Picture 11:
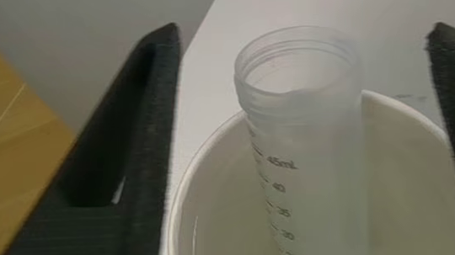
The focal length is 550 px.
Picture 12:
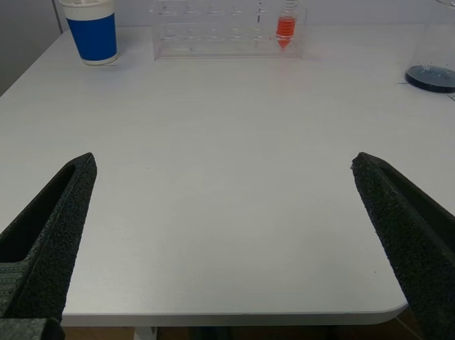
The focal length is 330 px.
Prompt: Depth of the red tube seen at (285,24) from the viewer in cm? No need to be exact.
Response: 51 centimeters

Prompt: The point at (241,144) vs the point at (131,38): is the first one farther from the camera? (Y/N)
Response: N

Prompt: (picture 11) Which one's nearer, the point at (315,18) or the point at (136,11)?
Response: the point at (315,18)

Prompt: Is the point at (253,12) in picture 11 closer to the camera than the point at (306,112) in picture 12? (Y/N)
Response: Y

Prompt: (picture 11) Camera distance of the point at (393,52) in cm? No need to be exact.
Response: 28 centimeters

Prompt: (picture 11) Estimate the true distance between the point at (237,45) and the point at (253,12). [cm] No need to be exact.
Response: 2 centimeters

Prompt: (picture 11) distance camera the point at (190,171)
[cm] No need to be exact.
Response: 16 centimeters

